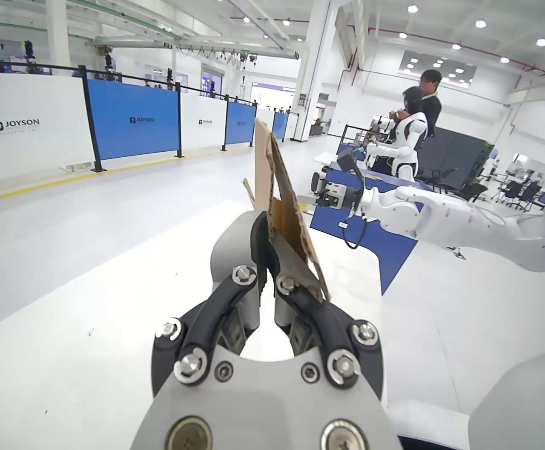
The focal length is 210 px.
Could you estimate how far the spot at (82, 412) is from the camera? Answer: roughly 22.2 cm
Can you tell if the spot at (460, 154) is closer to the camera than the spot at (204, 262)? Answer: no
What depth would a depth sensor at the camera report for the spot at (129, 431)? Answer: roughly 22.0 cm
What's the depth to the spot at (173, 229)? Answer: roughly 58.6 cm
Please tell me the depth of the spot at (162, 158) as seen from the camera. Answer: roughly 322.5 cm
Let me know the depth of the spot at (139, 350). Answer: roughly 30.3 cm
